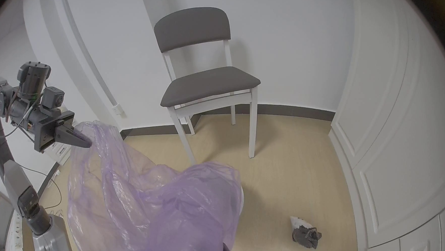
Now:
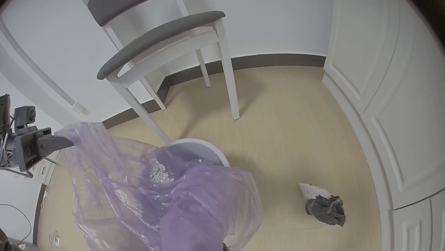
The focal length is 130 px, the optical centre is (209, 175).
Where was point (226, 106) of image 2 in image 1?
[245, 145]
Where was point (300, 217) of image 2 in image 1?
[287, 242]
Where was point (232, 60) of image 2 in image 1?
[258, 106]
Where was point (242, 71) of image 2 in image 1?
[264, 116]
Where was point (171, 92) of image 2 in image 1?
[201, 121]
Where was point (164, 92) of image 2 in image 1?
[196, 119]
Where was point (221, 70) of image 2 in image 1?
[247, 112]
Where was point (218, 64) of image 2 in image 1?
[246, 107]
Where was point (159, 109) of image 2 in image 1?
[189, 133]
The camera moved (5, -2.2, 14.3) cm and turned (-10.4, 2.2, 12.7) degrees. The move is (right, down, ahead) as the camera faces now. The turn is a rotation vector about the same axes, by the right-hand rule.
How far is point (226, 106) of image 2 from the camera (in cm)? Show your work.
Match in image 1: (245, 145)
Lens distortion: too large to triangulate
Estimated depth ≈ 63.5 cm
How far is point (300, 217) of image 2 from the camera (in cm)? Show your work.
Match in image 1: (287, 242)
Lens distortion: too large to triangulate
Estimated depth ≈ 36.7 cm
